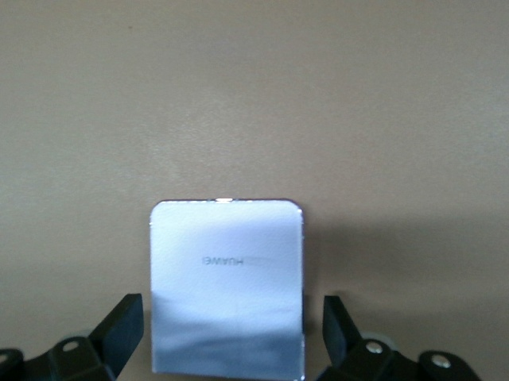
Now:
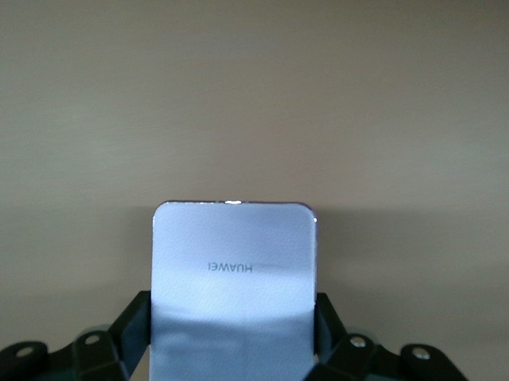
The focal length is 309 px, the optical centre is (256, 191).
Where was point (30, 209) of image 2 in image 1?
[327, 17]
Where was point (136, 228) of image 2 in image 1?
[448, 15]
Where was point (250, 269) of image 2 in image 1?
moved
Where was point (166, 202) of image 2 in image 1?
moved
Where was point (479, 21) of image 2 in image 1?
out of view
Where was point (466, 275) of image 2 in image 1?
out of view
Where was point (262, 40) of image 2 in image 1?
out of view
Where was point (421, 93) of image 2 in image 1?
out of view
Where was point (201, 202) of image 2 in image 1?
moved
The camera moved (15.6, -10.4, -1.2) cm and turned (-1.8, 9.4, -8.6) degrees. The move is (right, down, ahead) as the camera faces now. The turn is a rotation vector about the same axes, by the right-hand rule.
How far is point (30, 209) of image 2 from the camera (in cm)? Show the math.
Match in image 1: (327, 17)
Lens distortion: small
Corrected for the turn = (327, 17) rotated by (1.8, -9.4, 8.6) degrees = (301, 18)
Disparity in x = 301 - 30 = 271 px
Pixels from centre = 301 - 256 = 45 px
Depth = (focal length · move right - pixels from centre · move ahead) / disparity = (309 · 15.6 - 45 · (-1.2)) / 271 = (4820.4 - (-54)) / 271 = 4874.4 / 271 = 18.0 cm
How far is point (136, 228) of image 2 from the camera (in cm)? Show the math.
Match in image 1: (448, 15)
Lens distortion: small
Corrected for the turn = (448, 15) rotated by (1.8, -9.4, 8.6) degrees = (408, 43)
Disparity in x = 408 - 136 = 272 px
Pixels from centre = 408 - 256 = 152 px
Depth = (focal length · move right - pixels from centre · move ahead) / disparity = (309 · 15.6 - 152 · (-1.2)) / 272 = (4820.4 - (-182.4)) / 272 = 5002.8 / 272 = 18.4 cm
